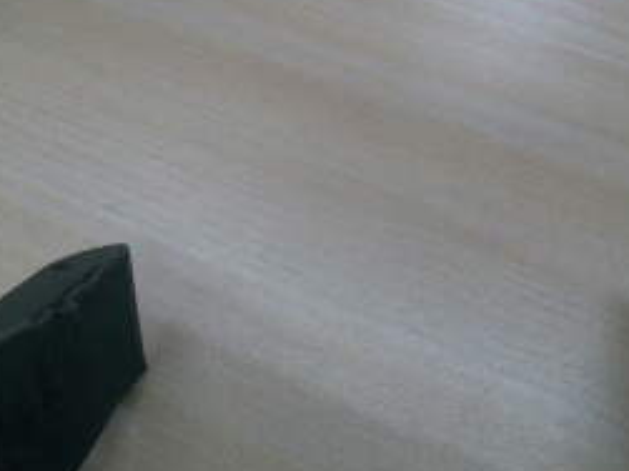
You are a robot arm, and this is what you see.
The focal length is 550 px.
I'm trying to figure out how much farther back pixel (x=402, y=134) is than pixel (x=63, y=457). Any idea?
Answer:
Approximately 0.053 m.
Check: pixel (x=347, y=121) nearer than 0.07 m to camera? Reply YES or NO.
Answer:
NO.
Depth-wise, pixel (x=552, y=73) or pixel (x=474, y=359): which comes first?
Answer:
Pixel (x=474, y=359).
How far into the scene is pixel (x=91, y=241), counting from the camera?
Answer:
Approximately 0.116 m.
From this vantage point, how far off is pixel (x=78, y=41)?
Answer:
Approximately 0.139 m.
